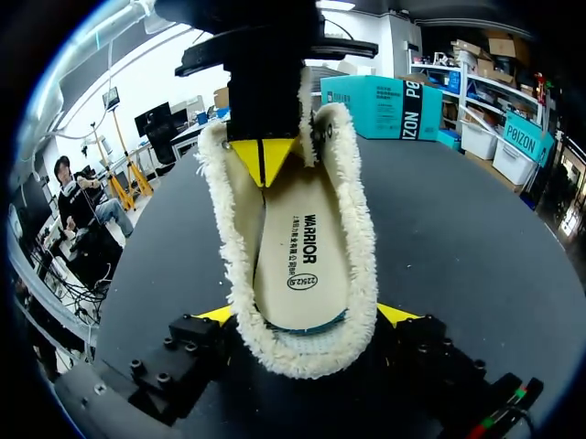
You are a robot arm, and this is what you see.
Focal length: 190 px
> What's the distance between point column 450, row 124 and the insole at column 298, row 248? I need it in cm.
I get 296.4 cm.
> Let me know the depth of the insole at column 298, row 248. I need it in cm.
It's 11.9 cm away.
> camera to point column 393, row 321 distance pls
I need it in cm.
I'd estimate 7.3 cm.
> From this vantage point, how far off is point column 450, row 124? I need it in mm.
That's 1743 mm.
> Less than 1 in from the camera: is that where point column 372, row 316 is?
no
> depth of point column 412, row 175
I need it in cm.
Close to 24.2 cm.
